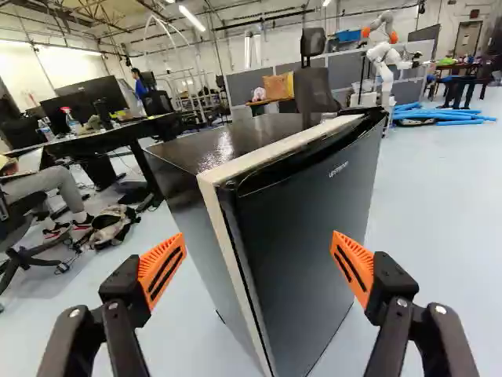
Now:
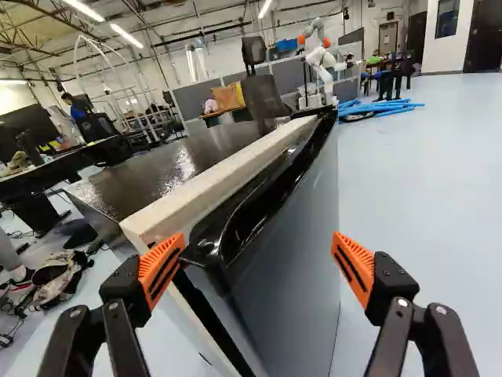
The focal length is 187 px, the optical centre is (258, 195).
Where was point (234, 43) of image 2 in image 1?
[293, 31]
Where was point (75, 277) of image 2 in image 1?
[125, 228]
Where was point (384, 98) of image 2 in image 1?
[450, 106]
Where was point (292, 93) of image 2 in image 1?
[345, 89]
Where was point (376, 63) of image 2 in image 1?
[448, 65]
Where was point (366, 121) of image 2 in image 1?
[425, 128]
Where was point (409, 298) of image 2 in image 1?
on the gripper
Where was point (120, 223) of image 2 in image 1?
[197, 175]
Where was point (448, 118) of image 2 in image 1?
out of view
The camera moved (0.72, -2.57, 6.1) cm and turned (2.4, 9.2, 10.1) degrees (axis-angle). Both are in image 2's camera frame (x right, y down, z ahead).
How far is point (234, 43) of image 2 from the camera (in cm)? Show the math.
Match in image 1: (293, 31)
Lens distortion: small
Without the rotation = (293, 31) rotated by (-2.4, -9.2, -10.1) degrees = (235, 44)
Parallax in x = 235 - 234 = 1 px, too small to triangulate
Depth by eye: about 692.8 cm
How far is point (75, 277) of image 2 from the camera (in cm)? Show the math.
Match in image 1: (125, 228)
Lens distortion: small
Without the rotation = (125, 228) rotated by (-2.4, -9.2, -10.1) degrees = (82, 271)
Parallax in x = 82 - 75 = 7 px, too small to triangulate
Depth by eye: about 128.0 cm
